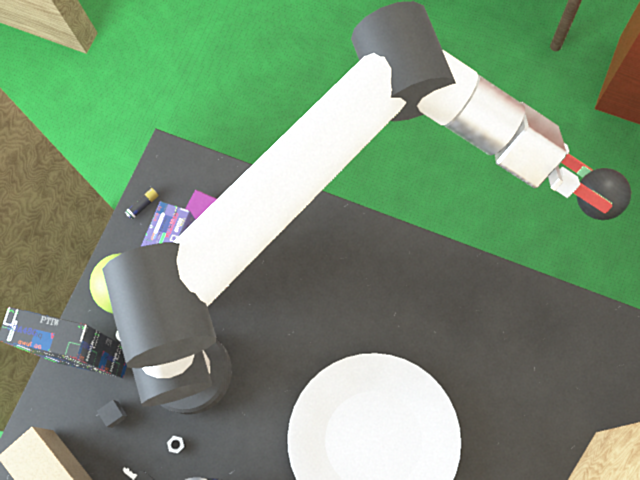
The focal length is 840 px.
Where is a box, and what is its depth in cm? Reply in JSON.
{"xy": [63, 342], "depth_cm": 92.9}
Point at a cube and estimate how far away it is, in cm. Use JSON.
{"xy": [112, 413], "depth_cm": 106.3}
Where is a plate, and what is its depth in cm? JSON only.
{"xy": [374, 424], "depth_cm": 106.0}
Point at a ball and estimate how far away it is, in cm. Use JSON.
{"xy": [608, 190], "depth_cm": 88.0}
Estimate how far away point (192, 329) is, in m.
0.720
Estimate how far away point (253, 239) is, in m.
0.764
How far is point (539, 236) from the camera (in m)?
1.916
